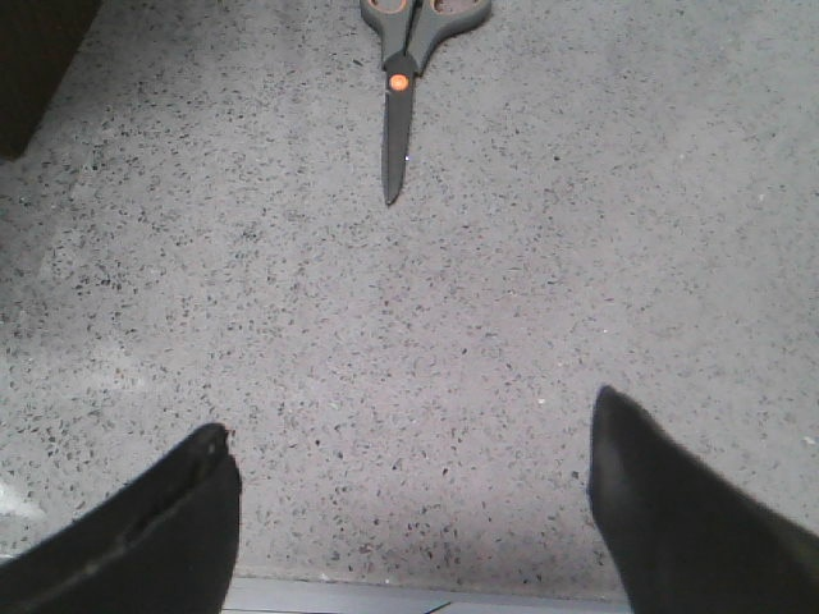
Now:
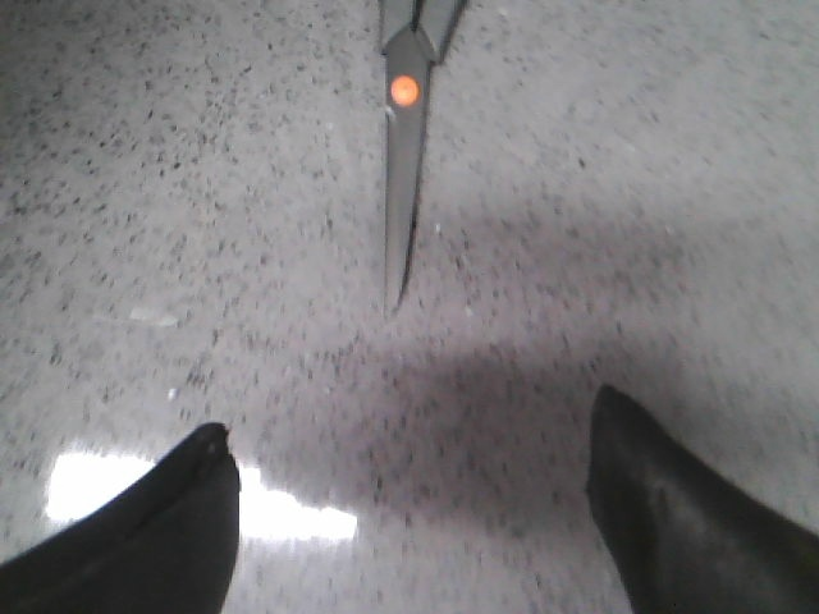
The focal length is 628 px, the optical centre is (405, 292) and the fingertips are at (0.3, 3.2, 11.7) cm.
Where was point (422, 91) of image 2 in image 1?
[410, 86]
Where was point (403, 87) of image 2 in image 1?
[397, 79]
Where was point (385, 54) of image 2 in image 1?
[385, 69]
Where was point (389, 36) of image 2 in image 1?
[387, 56]
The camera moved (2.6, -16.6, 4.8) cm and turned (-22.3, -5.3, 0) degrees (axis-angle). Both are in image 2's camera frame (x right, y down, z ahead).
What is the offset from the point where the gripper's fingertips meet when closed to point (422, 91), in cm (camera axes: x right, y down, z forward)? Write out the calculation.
In image 1: (410, 86)
Lens distortion: small
With the camera's turn undone = (410, 86) rotated by (22.3, 5.3, 0) degrees = (478, -246)
Shift in y = -246 − 91 = -337 px
Pixels from centre = -246 − 292 = -538 px
Depth = (focal length × move down − pixels from centre × move ahead) / shift = (628 × (-16.6) − (-538) × 4.8) / (-337) = (-10424.8 − (-2582.4)) / (-337) = -7842.4 / (-337) = 23.3 cm
Right of the camera = (x − centre x) × depth / focal length = (422 − 405) × 23.3 / 628 = 0.6 cm
Down from the camera = (y − centre y) × depth / focal length = (91 − 292) × 23.3 / 628 = -7.5 cm
From the fingertips = (right, down, depth) − fingertips = (0.6, -7.5, 23.3) − (0.3, 3.2, 11.7) = (0.3, -10.7, 11.6) cm
Between the fingers? no
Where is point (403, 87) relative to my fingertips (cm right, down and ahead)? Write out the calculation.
In image 1: (397, 79)
Lens distortion: small
With the camera's turn undone = (397, 79) rotated by (22.3, 5.3, 0) degrees = (461, -256)
Shift in y = -256 − 87 = -343 px
Pixels from centre = -256 − 292 = -548 px
Depth = (focal length × move down − pixels from centre × move ahead) / shift = (628 × (-16.6) − (-548) × 4.8) / (-343) = (-10424.8 − (-2630.4)) / (-343) = -7794.4 / (-343) = 22.7 cm
Right of the camera = (x − centre x) × depth / focal length = (403 − 405) × 22.7 / 628 = -0.1 cm
Down from the camera = (y − centre y) × depth / focal length = (87 − 292) × 22.7 / 628 = -7.4 cm
From the fingertips = (right, down, depth) − fingertips = (-0.1, -7.4, 22.7) − (0.3, 3.2, 11.7) = (-0.4, -10.6, 11.0) cm
Between the fingers? no
